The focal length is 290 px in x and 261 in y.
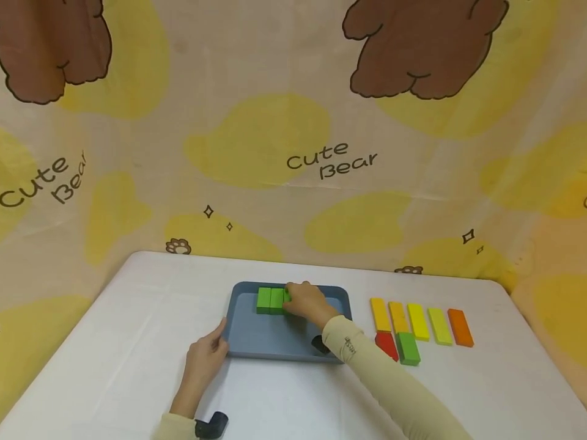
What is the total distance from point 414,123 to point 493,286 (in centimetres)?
53.2

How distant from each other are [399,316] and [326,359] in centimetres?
20.6

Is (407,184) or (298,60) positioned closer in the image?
(298,60)

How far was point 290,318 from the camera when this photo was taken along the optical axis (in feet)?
2.129

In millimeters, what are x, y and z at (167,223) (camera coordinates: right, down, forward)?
(-336, 10, 747)

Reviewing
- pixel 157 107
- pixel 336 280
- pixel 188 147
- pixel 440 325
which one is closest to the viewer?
pixel 157 107

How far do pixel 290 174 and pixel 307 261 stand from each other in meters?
0.287

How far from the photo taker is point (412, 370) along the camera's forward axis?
0.586 metres

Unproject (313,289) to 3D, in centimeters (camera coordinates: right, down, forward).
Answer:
(4.1, 15.7, 59.0)

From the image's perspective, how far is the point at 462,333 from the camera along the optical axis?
2.136 feet

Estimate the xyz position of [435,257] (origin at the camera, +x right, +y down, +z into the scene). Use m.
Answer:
(0.357, 0.105, 0.759)

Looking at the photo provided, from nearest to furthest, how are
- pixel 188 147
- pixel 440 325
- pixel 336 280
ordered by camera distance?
pixel 188 147, pixel 440 325, pixel 336 280

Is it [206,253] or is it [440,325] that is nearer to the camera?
[440,325]

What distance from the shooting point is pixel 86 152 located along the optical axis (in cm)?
54.0

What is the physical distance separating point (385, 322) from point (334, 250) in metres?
0.215

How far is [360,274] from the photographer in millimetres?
794

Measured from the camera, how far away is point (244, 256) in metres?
0.804

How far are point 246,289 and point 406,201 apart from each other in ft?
1.430

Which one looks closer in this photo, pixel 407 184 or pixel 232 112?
pixel 232 112

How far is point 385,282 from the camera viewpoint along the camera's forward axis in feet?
2.531

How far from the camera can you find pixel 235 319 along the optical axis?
0.649m

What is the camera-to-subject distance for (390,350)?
1.941ft

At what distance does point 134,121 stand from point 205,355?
51.7 cm
